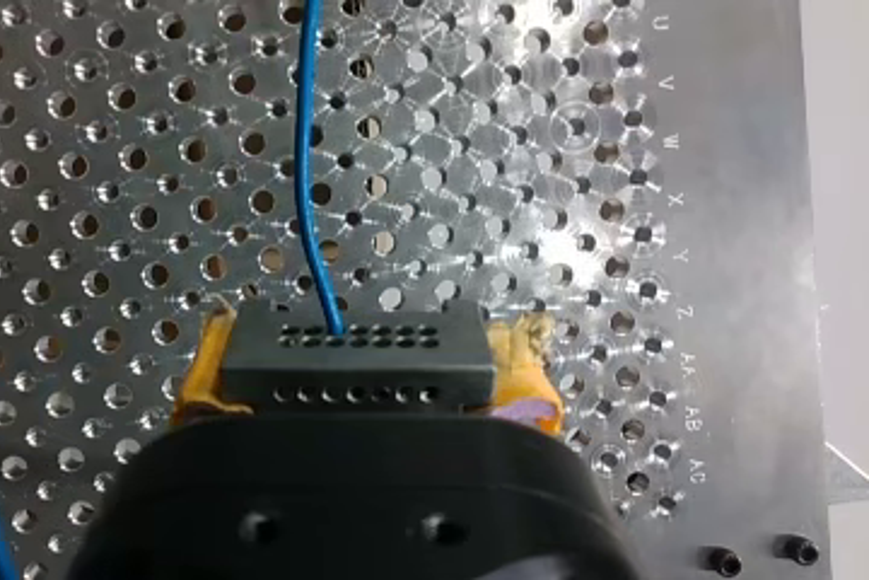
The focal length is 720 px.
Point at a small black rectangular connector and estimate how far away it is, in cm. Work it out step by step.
Location: (409, 361)
Edge pixels: (225, 355), (488, 355)
Span in the image = 488 - 225 = 263 px
Physical span ≈ 4.0 cm
Distance = focal length · physical span / span in the image = 720 · 4.0 / 263 = 11.0 cm
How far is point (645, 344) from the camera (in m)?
0.278
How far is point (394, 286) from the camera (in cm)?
27.2
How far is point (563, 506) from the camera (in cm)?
7.7
